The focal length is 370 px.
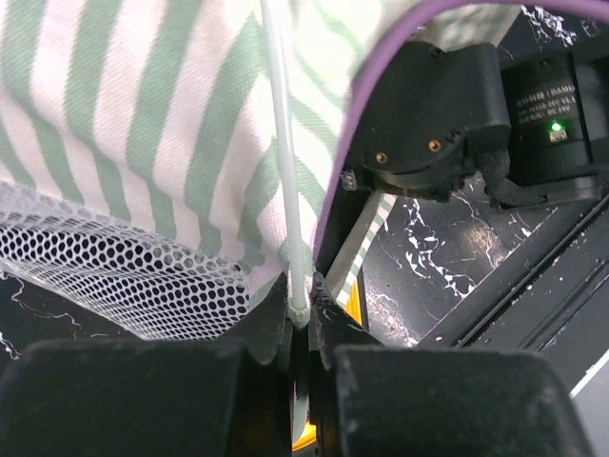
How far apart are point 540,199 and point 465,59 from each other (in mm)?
99

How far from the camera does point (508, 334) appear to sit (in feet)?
1.395

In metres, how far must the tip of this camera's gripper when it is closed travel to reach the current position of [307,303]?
0.044

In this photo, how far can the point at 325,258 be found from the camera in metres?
0.379

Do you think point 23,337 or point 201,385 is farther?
point 23,337

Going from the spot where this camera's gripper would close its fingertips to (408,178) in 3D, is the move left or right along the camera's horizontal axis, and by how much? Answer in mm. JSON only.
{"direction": "right", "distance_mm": 48}

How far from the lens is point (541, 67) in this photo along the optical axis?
19.2 centimetres

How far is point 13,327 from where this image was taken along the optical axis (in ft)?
1.190

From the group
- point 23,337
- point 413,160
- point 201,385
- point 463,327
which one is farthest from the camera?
point 463,327

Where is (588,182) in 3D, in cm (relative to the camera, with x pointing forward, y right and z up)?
(19.2, 14.8, 2.6)

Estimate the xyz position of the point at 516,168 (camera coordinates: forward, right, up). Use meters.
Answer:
(0.202, 0.115, 0.035)

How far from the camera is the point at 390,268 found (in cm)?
41.8

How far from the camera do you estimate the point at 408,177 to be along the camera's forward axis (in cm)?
16.5

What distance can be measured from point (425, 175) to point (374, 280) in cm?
26.0

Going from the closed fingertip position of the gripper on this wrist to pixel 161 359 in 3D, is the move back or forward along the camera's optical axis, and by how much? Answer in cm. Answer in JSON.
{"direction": "back", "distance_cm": 11.6}

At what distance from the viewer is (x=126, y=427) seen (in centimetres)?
3.0

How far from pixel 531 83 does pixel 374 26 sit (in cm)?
11.2

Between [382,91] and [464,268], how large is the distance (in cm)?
32.6

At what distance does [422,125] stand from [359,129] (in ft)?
0.090

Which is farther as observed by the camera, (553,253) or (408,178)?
(553,253)

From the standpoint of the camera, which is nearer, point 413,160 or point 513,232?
point 413,160

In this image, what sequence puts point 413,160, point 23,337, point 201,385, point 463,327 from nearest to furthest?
point 201,385 → point 413,160 → point 23,337 → point 463,327

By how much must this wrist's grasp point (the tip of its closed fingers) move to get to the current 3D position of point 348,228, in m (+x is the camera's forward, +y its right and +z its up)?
(0.239, 0.047, 0.022)

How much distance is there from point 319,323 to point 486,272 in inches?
15.76

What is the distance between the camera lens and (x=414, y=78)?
6.08 inches

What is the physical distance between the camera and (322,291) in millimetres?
115

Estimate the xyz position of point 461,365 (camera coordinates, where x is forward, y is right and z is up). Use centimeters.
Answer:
(3.3, 1.4, -1.2)
